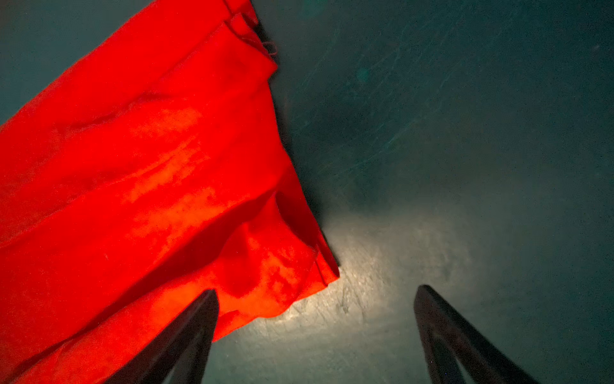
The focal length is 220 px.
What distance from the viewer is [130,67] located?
0.17 meters

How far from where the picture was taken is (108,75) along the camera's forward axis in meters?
0.17

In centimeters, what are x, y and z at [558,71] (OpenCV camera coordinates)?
(13.8, -5.8, 11.7)

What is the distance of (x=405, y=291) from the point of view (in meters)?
0.15

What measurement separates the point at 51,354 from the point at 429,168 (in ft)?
1.26

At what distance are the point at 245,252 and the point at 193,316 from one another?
0.06 metres

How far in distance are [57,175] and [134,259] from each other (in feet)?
0.32

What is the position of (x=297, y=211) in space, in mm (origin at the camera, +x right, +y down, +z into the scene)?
(-6, 18, 152)

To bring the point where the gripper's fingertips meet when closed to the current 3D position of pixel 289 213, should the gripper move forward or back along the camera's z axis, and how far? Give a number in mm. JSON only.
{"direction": "forward", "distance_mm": 58}

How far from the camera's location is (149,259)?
188 mm

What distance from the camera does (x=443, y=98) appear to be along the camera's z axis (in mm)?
130

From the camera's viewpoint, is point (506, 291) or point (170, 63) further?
point (170, 63)

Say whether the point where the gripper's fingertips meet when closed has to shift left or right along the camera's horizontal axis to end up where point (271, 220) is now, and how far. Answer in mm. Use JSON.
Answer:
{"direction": "left", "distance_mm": 20}

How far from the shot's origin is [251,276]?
0.421 feet

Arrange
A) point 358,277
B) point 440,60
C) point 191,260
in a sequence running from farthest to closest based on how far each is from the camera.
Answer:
1. point 191,260
2. point 358,277
3. point 440,60

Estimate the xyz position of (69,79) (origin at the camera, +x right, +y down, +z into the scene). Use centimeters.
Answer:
(-19.8, -8.2, 17.8)

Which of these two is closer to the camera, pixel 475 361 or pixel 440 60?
pixel 475 361

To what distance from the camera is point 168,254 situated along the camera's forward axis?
0.18m

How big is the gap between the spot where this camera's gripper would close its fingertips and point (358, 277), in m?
0.07

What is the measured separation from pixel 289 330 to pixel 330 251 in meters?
0.07

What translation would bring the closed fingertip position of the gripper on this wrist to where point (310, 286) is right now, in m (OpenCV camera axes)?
(0.004, 0.015, 0.054)

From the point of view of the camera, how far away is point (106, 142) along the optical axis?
0.18 metres

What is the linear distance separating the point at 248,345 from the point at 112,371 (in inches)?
4.82

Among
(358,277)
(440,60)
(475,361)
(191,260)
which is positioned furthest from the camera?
(191,260)

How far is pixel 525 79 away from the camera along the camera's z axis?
0.397 ft

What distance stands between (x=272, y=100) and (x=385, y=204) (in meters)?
0.10

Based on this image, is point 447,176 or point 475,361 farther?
point 447,176
